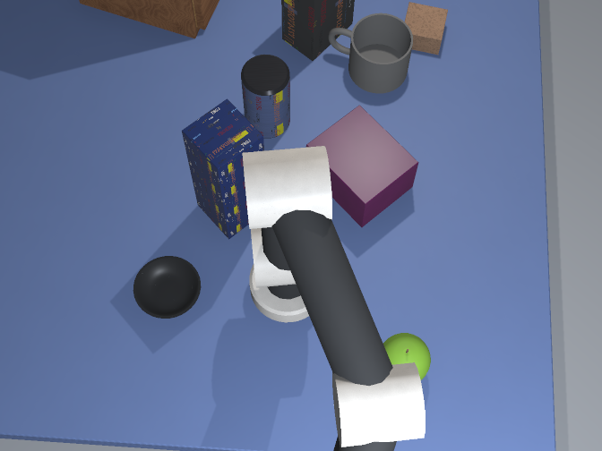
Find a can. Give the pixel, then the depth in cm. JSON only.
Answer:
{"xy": [267, 94], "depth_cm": 124.7}

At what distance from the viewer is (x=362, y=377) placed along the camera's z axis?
91.2 centimetres

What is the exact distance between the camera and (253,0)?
1.458m

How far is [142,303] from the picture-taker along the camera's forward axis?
4.040 feet

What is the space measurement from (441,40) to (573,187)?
765 millimetres

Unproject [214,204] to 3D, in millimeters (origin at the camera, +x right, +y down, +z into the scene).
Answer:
(-113, -28, 1226)

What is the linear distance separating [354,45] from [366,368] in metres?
0.579

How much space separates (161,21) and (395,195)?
1.476 ft

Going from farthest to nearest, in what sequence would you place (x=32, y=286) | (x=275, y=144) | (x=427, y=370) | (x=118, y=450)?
(x=118, y=450), (x=275, y=144), (x=32, y=286), (x=427, y=370)

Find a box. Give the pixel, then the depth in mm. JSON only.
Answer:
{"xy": [221, 164], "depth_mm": 1104}

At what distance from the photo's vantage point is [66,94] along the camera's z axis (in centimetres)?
138.4

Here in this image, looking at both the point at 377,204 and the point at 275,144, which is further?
the point at 275,144

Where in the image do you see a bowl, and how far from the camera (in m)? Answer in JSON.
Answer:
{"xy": [167, 287], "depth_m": 1.254}

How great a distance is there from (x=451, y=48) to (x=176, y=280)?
21.67 inches

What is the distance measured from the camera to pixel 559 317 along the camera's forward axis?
1.892 m

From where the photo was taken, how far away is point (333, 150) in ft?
4.139

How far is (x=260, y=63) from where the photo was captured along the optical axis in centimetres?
126.4

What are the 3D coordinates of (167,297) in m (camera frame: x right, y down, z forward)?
(-0.177, 0.096, 1.248)

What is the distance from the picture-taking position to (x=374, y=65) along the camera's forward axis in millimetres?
1326

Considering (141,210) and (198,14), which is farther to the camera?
(198,14)
